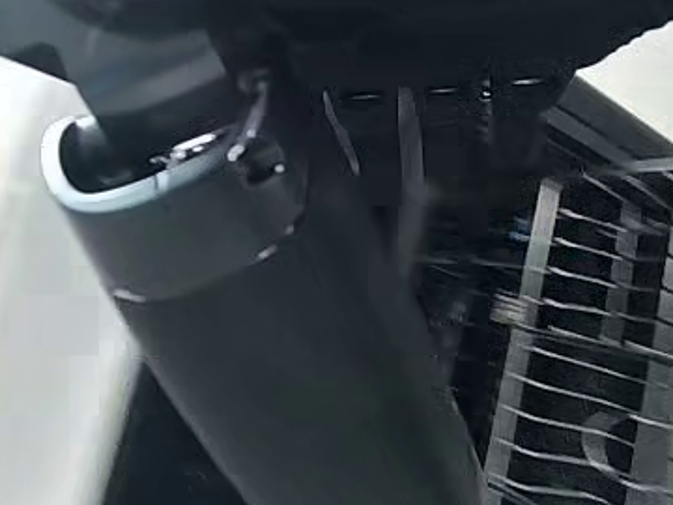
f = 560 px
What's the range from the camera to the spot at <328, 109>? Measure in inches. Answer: 2.7
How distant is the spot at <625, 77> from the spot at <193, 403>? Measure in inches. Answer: 13.4
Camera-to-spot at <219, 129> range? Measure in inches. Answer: 2.4
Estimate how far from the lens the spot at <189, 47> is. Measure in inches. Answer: 2.3
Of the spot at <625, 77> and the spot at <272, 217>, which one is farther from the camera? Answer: spot at <625, 77>
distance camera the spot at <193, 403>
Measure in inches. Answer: 2.9
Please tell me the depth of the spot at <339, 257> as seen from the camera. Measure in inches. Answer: 2.7
